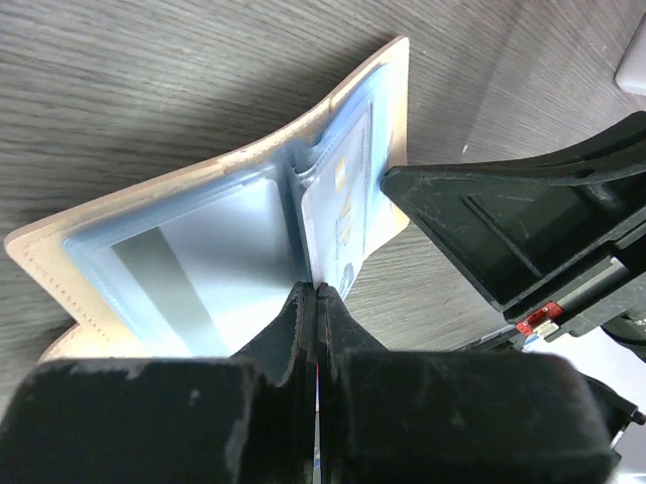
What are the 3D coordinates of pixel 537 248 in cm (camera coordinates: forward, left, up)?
(17.2, -9.3, -0.2)

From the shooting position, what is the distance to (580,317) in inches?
6.46

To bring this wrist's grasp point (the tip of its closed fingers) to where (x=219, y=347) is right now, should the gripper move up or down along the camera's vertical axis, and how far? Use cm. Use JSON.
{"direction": "down", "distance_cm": 2.3}

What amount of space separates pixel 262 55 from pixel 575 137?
0.327m

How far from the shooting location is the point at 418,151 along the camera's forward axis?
208 millimetres

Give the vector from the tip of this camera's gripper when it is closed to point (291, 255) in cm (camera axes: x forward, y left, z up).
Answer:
(0.3, 0.9, 1.4)

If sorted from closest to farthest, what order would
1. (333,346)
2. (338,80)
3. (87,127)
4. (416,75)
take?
(333,346) → (87,127) → (338,80) → (416,75)

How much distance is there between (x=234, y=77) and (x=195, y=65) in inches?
0.53

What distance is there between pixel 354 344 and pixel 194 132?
0.085 m

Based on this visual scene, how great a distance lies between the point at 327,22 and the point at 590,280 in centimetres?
14.4

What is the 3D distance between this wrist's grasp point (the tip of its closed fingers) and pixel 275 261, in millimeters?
19

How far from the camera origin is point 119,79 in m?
0.106

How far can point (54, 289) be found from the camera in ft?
0.373

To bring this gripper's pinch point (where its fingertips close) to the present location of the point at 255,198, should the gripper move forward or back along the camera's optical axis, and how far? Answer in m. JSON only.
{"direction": "back", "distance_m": 0.019}

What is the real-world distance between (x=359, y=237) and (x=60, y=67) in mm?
128

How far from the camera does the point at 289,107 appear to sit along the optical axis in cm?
14.5

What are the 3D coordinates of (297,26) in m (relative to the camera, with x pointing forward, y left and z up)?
(0.132, 0.009, 0.073)

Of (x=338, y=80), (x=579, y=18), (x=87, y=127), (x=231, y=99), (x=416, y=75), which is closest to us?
(x=87, y=127)

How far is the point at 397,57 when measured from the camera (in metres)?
0.161

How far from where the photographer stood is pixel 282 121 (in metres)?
0.146

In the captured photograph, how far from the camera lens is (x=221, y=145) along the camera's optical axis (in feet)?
0.442

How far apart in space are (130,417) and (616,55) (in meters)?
0.421

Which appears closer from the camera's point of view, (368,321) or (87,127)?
(87,127)

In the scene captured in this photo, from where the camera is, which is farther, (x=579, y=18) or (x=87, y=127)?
(x=579, y=18)

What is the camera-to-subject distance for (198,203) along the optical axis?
12.1 centimetres

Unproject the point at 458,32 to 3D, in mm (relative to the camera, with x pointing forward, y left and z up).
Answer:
(186, -64, 100)

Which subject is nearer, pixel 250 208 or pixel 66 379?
pixel 66 379
